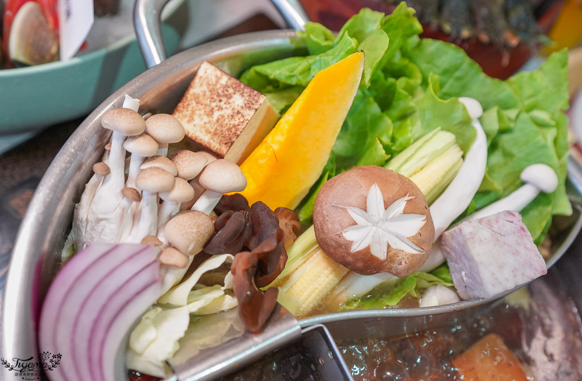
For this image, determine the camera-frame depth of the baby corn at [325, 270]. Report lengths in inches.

approx. 8.5in

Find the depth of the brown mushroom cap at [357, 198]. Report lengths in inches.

approx. 7.9in

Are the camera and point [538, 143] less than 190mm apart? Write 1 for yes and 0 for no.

0

